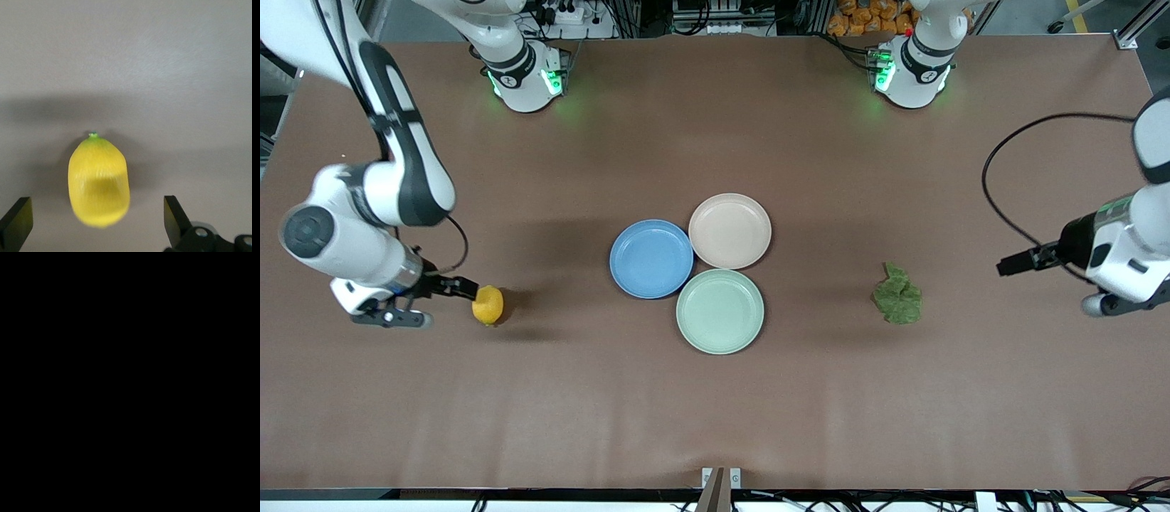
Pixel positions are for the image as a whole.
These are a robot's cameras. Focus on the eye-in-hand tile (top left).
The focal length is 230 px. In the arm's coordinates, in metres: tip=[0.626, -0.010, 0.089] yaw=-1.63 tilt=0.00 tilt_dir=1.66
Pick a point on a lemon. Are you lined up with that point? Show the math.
Lemon: pixel (98, 180)
Spot straight below the gripper: (100, 182)
Error right in the picture ≈ -0.001 m
Error up in the picture ≈ 0.002 m
Picture right, in the arm's axes = (cos(yaw), sin(yaw)) = (cos(-1.63), sin(-1.63)) = (-0.059, -0.998)
Picture up, in the arm's axes = (-sin(yaw), cos(yaw)) = (0.998, -0.059)
Move = error right * picture right + error up * picture up = -0.001 * (-0.059, -0.998) + 0.002 * (0.998, -0.059) = (0.002, 0.001) m
Goal = tip + move = (0.626, -0.010) + (0.002, 0.001) = (0.628, -0.009) m
Length of the move = sqrt(0.002^2 + 0.001^2) = 0.002 m
Lined up (within 0.02 m)? 0.002 < 0.02, so yes
